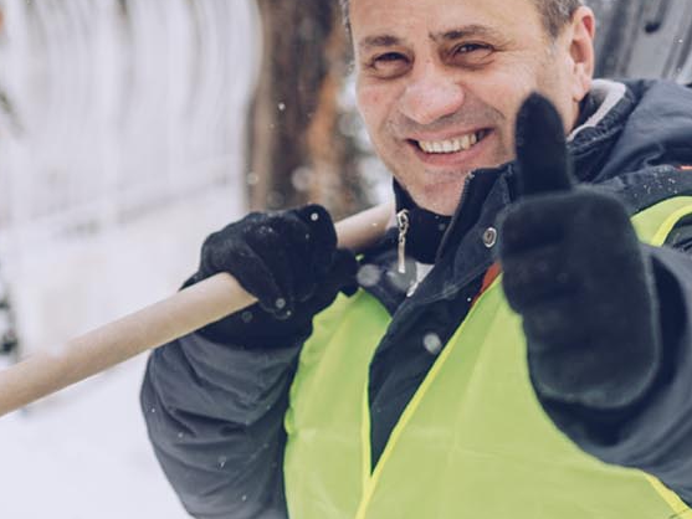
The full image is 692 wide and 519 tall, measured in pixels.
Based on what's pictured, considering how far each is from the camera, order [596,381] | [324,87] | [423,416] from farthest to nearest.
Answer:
[324,87], [423,416], [596,381]

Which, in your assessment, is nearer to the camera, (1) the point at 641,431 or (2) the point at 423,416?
(1) the point at 641,431

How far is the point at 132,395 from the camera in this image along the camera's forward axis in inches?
222

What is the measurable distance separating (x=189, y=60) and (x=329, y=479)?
16.3 feet

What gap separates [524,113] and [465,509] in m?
0.48

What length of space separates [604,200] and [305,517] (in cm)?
79

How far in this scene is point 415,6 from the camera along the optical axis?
1423 mm

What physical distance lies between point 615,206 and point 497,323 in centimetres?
36

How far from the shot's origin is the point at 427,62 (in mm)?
1440

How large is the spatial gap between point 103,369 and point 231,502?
30 centimetres

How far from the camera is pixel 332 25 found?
5820mm

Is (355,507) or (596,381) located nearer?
(596,381)

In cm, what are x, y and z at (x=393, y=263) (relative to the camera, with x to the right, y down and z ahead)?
(6, 1, 174)

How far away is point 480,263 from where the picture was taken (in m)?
1.38

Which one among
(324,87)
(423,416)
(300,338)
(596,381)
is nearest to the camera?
(596,381)

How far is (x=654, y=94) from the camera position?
1.48 m

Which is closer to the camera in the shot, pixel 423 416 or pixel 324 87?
pixel 423 416

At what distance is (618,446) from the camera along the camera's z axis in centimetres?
101

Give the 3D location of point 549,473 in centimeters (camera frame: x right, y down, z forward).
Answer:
(19, 20, 128)

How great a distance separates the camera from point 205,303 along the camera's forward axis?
1595mm

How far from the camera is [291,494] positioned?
1692mm

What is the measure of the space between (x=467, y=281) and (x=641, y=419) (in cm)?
40

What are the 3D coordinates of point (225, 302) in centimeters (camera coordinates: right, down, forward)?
(-13, 5, 160)
